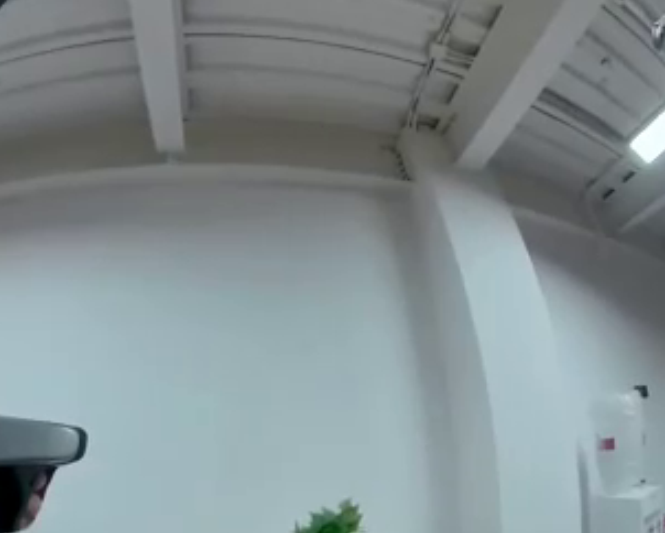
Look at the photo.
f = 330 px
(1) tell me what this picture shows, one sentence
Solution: An upward-tilted view of a white-walled room with a pillar and ceiling beams, the top of a green leafy plant at the bottom, a grey and black object at lower left and some white equipment at lower right.
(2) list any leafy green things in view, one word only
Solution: Plant
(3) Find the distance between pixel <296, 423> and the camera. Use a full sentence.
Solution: The distance between the lens and pixel <296, 423> is 1.43 meters.
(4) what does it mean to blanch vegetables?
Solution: boil briefly, then chill in ice water
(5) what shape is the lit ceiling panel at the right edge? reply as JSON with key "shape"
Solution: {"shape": "rectangular"}
